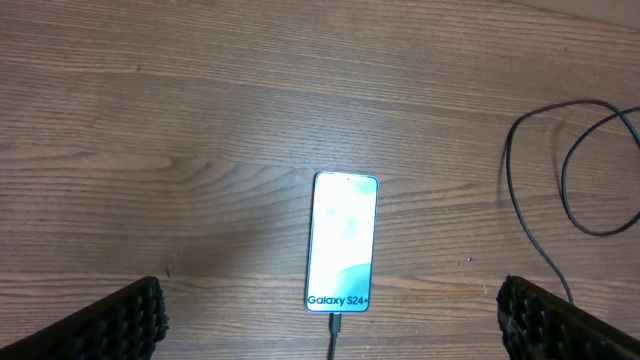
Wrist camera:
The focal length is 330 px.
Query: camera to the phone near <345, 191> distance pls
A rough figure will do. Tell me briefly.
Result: The phone near <345, 191> sits 37cm from the camera.
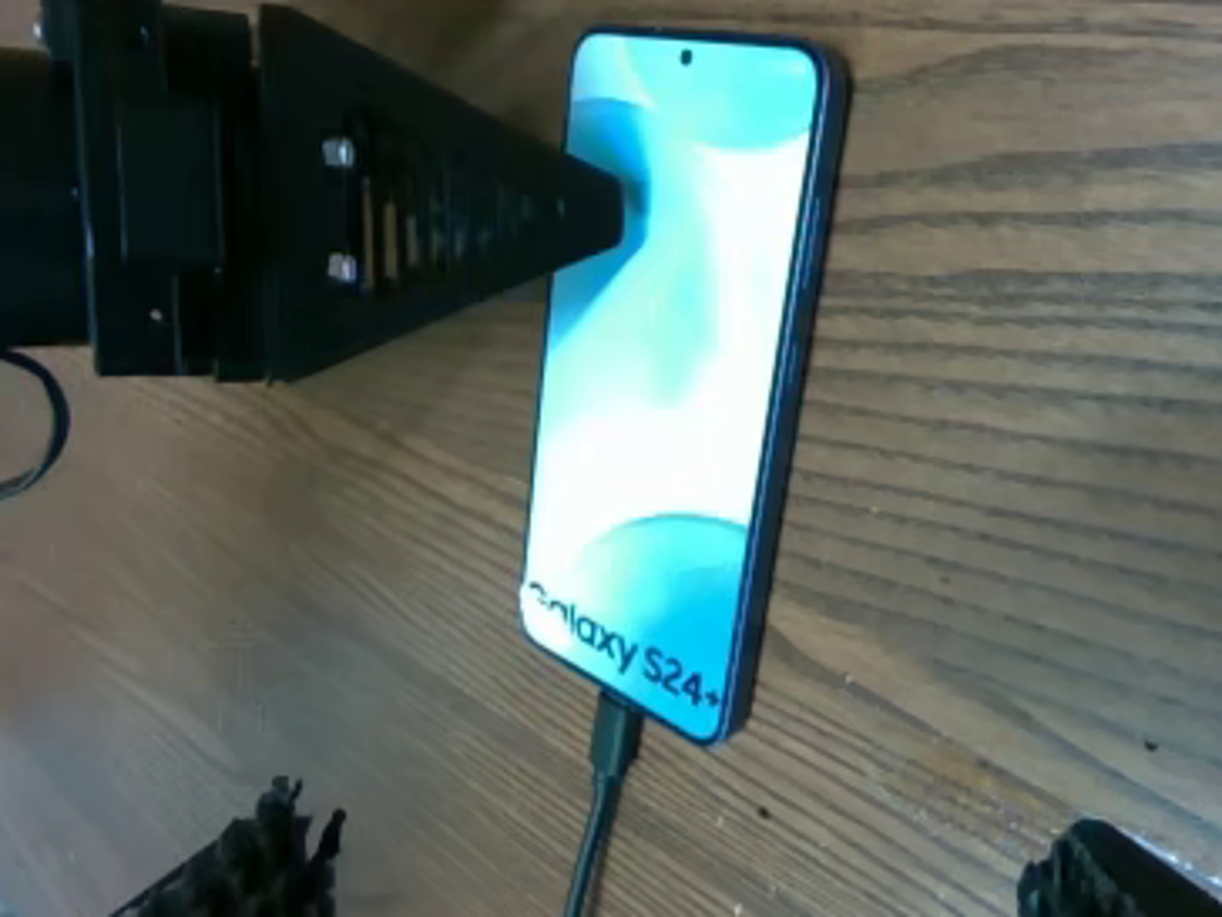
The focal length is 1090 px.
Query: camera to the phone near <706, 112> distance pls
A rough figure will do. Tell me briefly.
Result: The phone near <706, 112> sits 23cm from the camera.
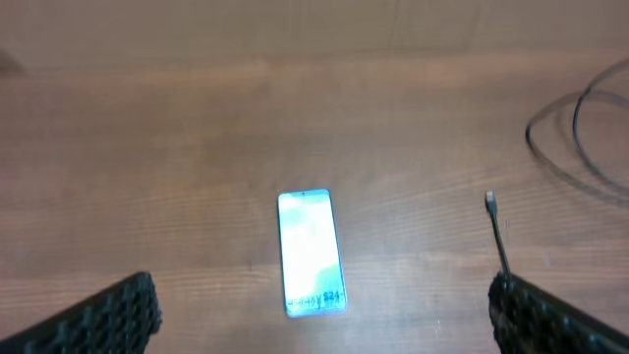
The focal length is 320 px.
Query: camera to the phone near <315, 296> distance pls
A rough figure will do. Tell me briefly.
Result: The phone near <315, 296> sits 39cm from the camera.
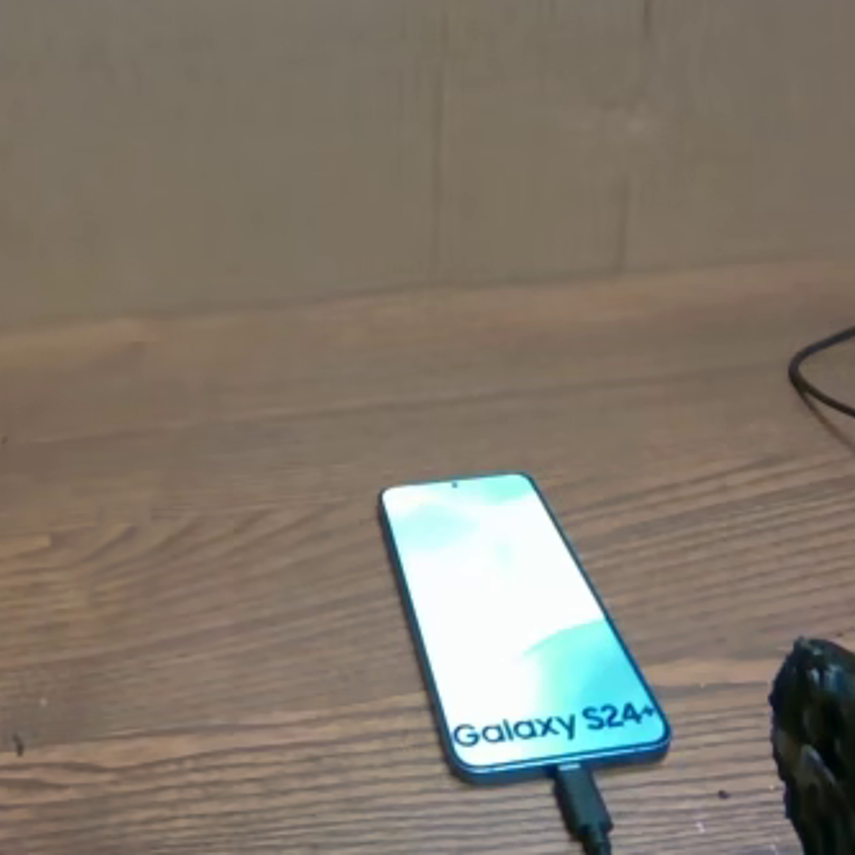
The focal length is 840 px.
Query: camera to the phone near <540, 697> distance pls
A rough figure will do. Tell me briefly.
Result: The phone near <540, 697> sits 29cm from the camera.
